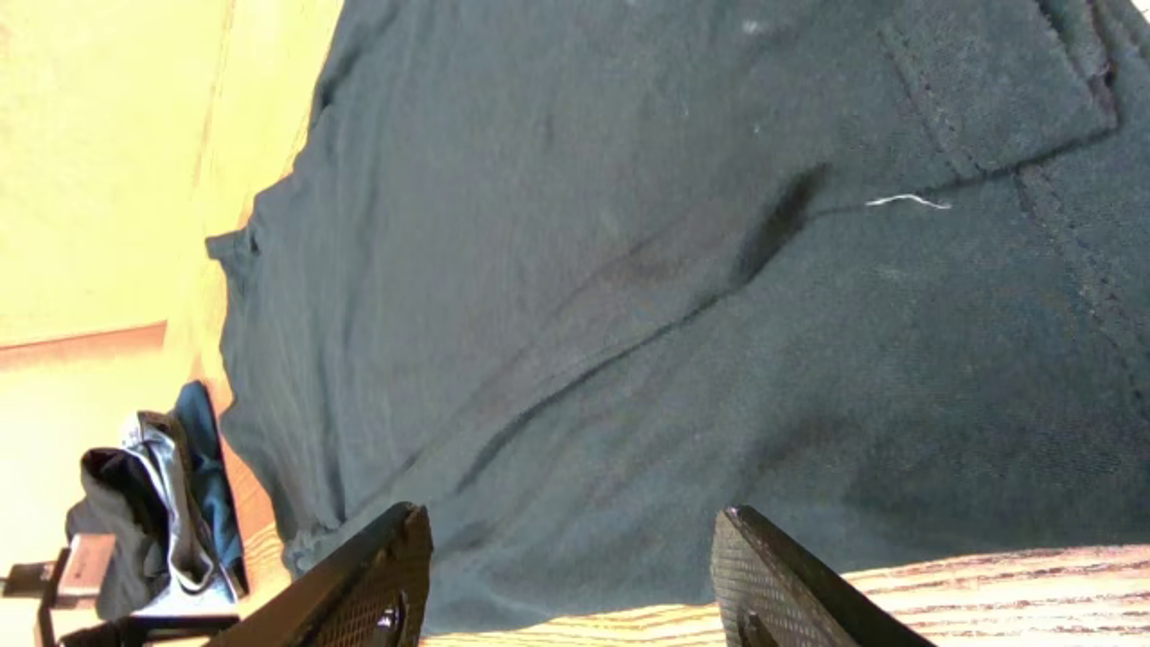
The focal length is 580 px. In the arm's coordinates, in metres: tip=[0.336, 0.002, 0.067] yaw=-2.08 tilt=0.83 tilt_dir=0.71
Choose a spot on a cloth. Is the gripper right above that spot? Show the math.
Cloth: at (593, 329)
Spot straight below the gripper: (793, 420)
Error right in the picture ≈ -0.073 m
Error up in the picture ≈ 0.013 m
Picture right, in the arm's axes = (cos(yaw), sin(yaw)) = (cos(-2.08), sin(-2.08)) = (-0.487, -0.873)
Picture up, in the arm's axes = (-sin(yaw), cos(yaw)) = (0.873, -0.487)
Move = error right × picture right + error up × picture up = -0.073 × (-0.487, -0.873) + 0.013 × (0.873, -0.487) = (0.047, 0.057) m
Goal = tip + move = (0.336, 0.002) + (0.047, 0.057) = (0.383, 0.059) m
Distance to move = √(0.047² + 0.057²) = 0.074 m
Lined up (within 0.02 m)? 0.074 ≥ 0.02, so no
